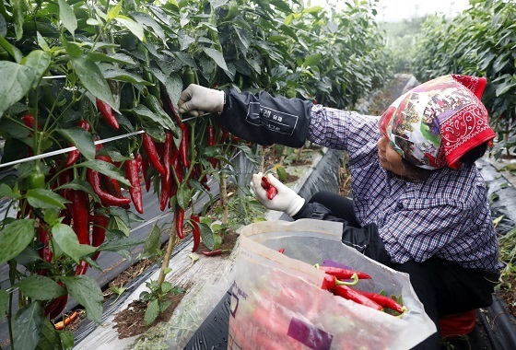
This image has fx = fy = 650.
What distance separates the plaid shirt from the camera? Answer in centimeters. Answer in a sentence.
I'd say 171 centimeters.
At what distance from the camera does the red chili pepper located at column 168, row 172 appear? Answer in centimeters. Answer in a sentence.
The camera is 161 centimeters from the red chili pepper located at column 168, row 172.
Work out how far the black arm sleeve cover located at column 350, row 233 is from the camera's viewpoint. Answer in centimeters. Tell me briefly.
Approximately 176 centimeters.
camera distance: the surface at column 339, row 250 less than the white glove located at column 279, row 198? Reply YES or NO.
YES
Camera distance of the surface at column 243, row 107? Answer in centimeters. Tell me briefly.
Somewhere near 178 centimeters.
